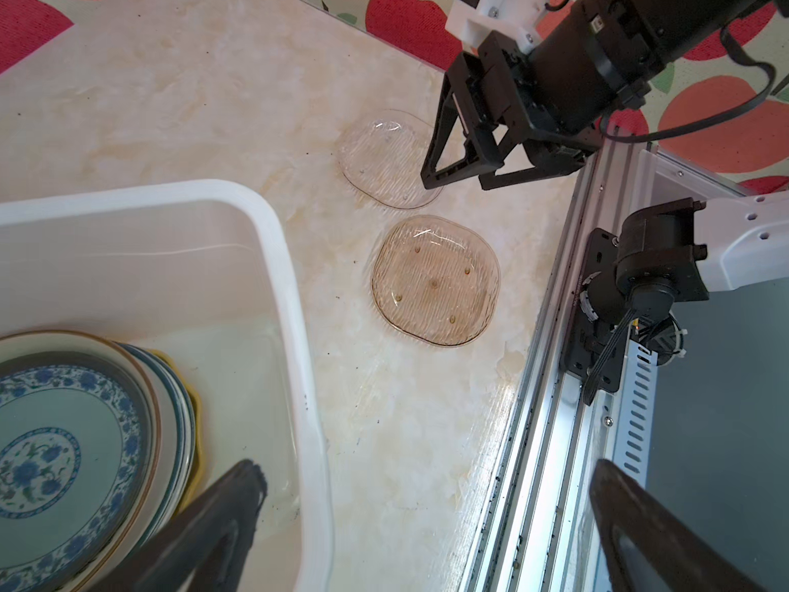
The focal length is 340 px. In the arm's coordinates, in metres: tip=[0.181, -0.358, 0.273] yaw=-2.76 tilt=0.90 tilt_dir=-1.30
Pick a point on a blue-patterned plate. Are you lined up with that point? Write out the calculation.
Blue-patterned plate: pixel (47, 425)
Where the gripper would land if lowered vertically: (384, 456)
Offset right in the image ≈ -0.253 m
Offset up in the image ≈ 0.025 m
Image right, in the arm's axes = (cos(yaw), sin(yaw)) = (cos(-2.76), sin(-2.76)) = (-0.928, -0.372)
Image up, in the arm's axes = (-sin(yaw), cos(yaw)) = (0.372, -0.928)
Move = offset right × image right + offset up × image up = -0.253 × (-0.928, -0.372) + 0.025 × (0.372, -0.928) = (0.244, 0.071) m
New position = tip + move = (0.181, -0.358) + (0.244, 0.071) = (0.425, -0.287) m
Distance to move = √(0.244² + 0.071²) = 0.254 m
Lined up (within 0.02 m)? 0.254 ≥ 0.02, so no
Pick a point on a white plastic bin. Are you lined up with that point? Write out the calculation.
White plastic bin: pixel (163, 267)
Where the gripper would land if lowered vertically: (384, 456)
Offset right in the image ≈ -0.167 m
Offset up in the image ≈ 0.120 m
Image right, in the arm's axes = (cos(yaw), sin(yaw)) = (cos(-2.76), sin(-2.76)) = (-0.928, -0.372)
Image up, in the arm's axes = (-sin(yaw), cos(yaw)) = (0.372, -0.928)
Move = offset right × image right + offset up × image up = -0.167 × (-0.928, -0.372) + 0.120 × (0.372, -0.928) = (0.200, -0.049) m
New position = tip + move = (0.181, -0.358) + (0.200, -0.049) = (0.381, -0.407) m
Distance to move = √(0.200² + (-0.049)²) = 0.206 m
Lined up (within 0.02 m)? 0.206 ≥ 0.02, so no
